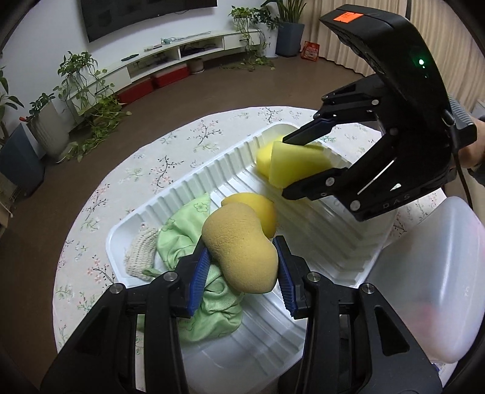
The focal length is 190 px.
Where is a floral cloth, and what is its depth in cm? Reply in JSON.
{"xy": [145, 169], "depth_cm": 23.9}
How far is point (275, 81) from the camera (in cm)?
143.3
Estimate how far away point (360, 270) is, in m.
0.130
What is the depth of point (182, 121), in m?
1.089
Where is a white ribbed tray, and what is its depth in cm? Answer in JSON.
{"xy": [194, 182], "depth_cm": 19.6}
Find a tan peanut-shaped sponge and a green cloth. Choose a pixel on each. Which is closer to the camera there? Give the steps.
Tan peanut-shaped sponge: at (239, 248), depth: about 9.9 cm
Green cloth: at (185, 236), depth: about 14.1 cm
Comparison: 9.9 < 14.1
Closer: tan peanut-shaped sponge
